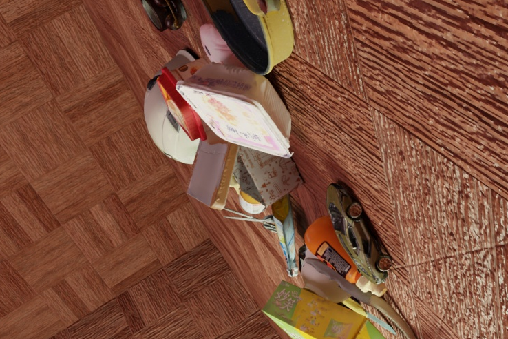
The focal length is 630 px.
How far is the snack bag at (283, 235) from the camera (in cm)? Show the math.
Edges: (280, 199), (291, 277)
True span ≈ 15.8 cm
Apparent span = √((291 - 280)² + (277 - 199)²) = 79 px
Distance from the camera = focal length × true span / apparent span = 630 × 15.8 / 79 = 126.0 cm
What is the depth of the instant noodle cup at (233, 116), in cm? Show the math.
Edges: (176, 87), (291, 122)
True span ≈ 17.2 cm
Apparent span = √((291 - 176)² + (122 - 87)²) = 120 px
Distance from the camera = focal length × true span / apparent span = 630 × 17.2 / 120 = 90.3 cm
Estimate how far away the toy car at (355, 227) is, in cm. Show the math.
Edges: (329, 185), (383, 282)
True span ≈ 15.7 cm
Apparent span = √((383 - 329)² + (282 - 185)²) = 111 px
Distance from the camera = focal length × true span / apparent span = 630 × 15.7 / 111 = 89.1 cm
